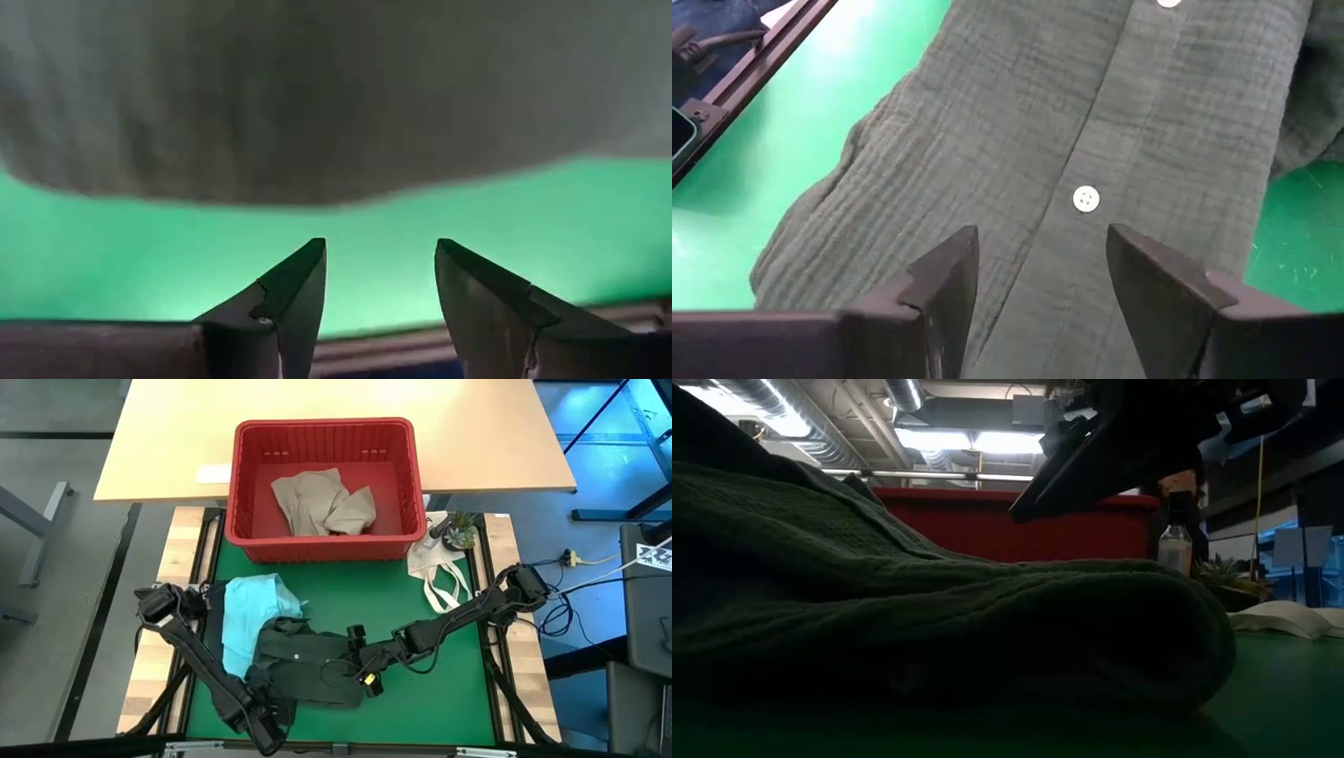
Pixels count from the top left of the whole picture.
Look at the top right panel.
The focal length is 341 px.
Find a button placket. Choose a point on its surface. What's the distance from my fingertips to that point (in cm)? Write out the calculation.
Where the fingertips would meet: at (1041, 248), depth ≈ 10.9 cm
Button placket: at (1087, 198), depth ≈ 14.2 cm
Forward = object depth - fingertip depth = 14.2 - 10.9 = 3.3 cm
Right of the fingertips ≈ 2.2 cm
Down from the fingertips ≈ -1.5 cm
Total distance = √(forward² + right² + down²) = √(3.3² + 2.2² + (-1.5)²) = 4.2 cm
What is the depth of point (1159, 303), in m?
0.076
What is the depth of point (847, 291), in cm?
12.8
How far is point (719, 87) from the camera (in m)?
0.201
